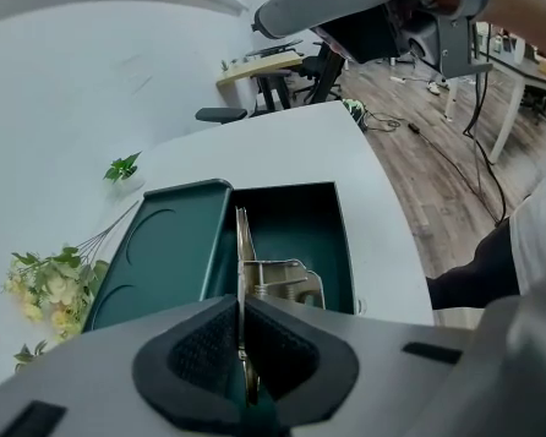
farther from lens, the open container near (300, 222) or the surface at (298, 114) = surface at (298, 114)
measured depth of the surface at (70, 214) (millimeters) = 258
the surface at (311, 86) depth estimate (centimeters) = 230
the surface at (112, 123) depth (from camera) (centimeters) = 35
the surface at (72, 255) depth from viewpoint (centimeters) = 20
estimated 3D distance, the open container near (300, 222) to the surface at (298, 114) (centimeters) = 32
